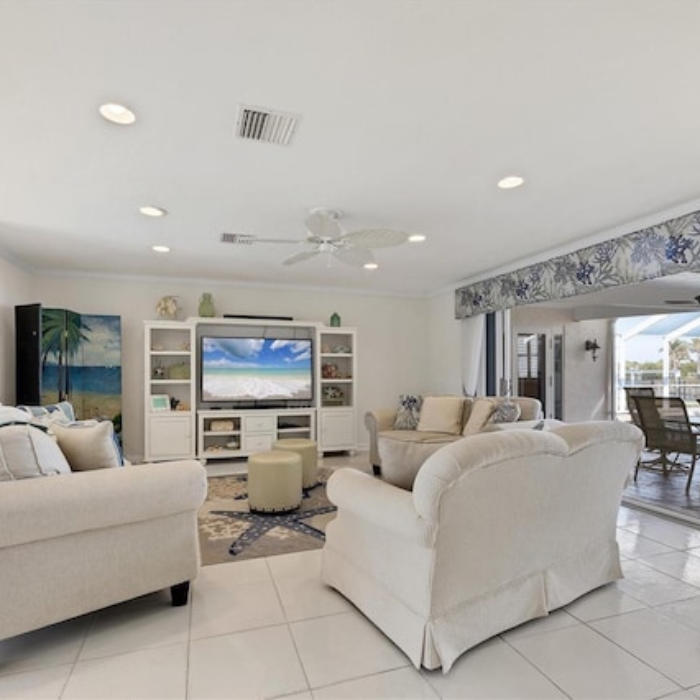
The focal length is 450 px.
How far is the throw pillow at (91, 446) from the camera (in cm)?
243.4
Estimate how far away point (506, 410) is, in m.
4.645
